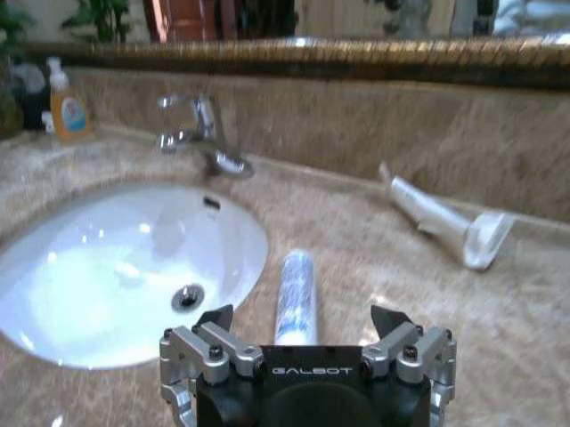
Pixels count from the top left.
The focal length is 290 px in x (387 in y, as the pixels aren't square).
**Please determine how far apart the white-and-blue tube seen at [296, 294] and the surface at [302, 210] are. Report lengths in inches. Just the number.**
8.0

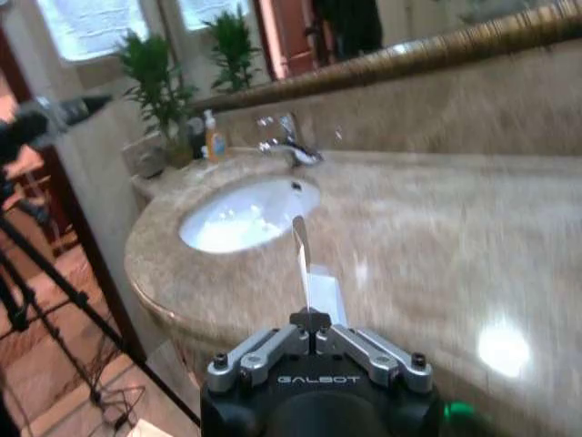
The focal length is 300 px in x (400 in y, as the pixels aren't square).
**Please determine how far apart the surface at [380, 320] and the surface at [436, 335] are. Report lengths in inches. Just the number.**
2.4

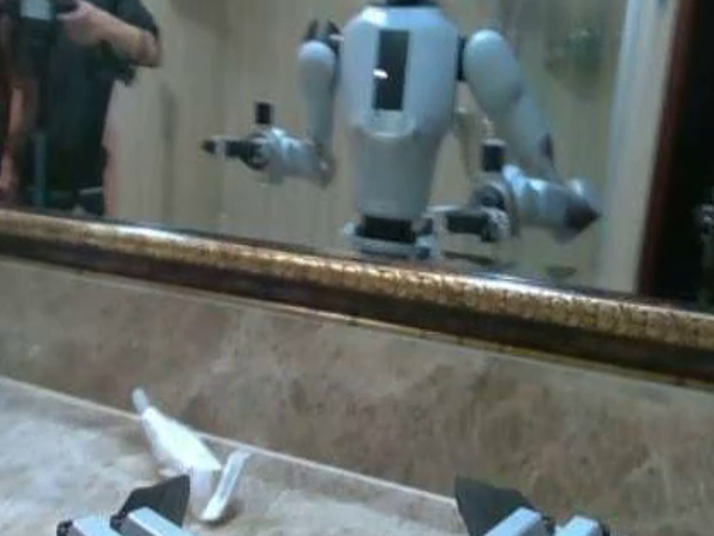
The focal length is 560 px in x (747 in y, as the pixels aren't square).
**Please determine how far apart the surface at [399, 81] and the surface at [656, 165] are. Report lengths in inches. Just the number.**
29.5

